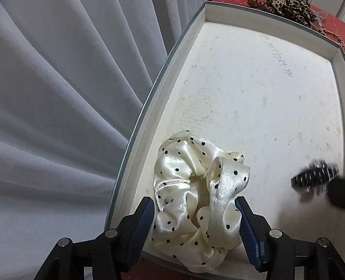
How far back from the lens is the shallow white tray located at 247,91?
0.156 m

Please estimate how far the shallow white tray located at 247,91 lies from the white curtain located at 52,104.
0.252 m

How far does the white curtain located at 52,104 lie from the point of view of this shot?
0.203 m

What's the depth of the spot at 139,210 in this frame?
0.092 m

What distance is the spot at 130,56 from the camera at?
0.344 m

